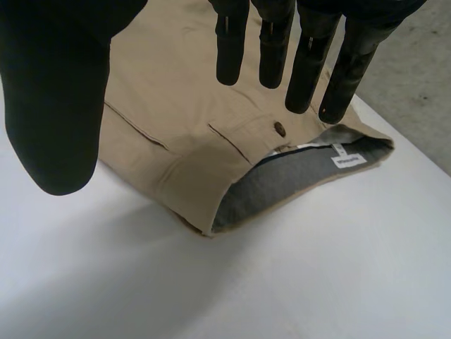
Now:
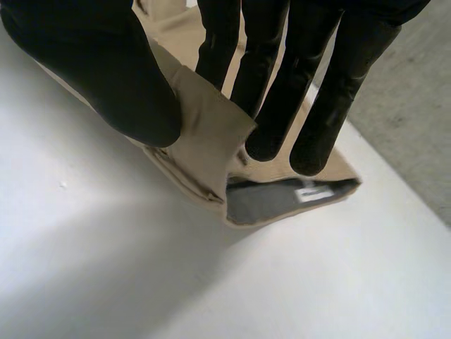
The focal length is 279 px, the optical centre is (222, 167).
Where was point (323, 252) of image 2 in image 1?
[364, 244]
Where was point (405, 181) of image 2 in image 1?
[435, 162]
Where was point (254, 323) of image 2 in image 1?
[303, 328]
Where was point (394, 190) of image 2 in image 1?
[426, 172]
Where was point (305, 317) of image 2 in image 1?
[357, 317]
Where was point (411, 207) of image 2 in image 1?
[446, 190]
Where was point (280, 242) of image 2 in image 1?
[319, 236]
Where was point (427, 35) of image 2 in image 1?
out of view
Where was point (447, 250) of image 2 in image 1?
out of view
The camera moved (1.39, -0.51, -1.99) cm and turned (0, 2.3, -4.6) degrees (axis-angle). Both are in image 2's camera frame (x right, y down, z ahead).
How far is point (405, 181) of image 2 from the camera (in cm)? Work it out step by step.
Match in image 1: (435, 162)
Lens distortion: small
Without the rotation = (435, 162) rotated by (0, -2.3, 4.6) degrees = (418, 178)
Disparity in x = 418 - 405 = 13 px
Pixels from centre = 418 - 222 = 196 px
Depth = (focal length · move right - pixels from centre · move ahead) / disparity = (279 · 1.39 - 196 · (-1.99)) / 13 = (387.81 - (-390.04)) / 13 = 777.85 / 13 = 59.8 cm
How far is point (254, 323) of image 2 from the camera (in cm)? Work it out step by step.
Match in image 1: (303, 328)
Lens distortion: small
Without the rotation = (303, 328) rotated by (0, -2.3, 4.6) degrees = (278, 332)
Disparity in x = 278 - 254 = 24 px
Pixels from centre = 278 - 222 = 56 px
Depth = (focal length · move right - pixels from centre · move ahead) / disparity = (279 · 1.39 - 56 · (-1.99)) / 24 = (387.81 - (-111.44)) / 24 = 499.25 / 24 = 20.8 cm
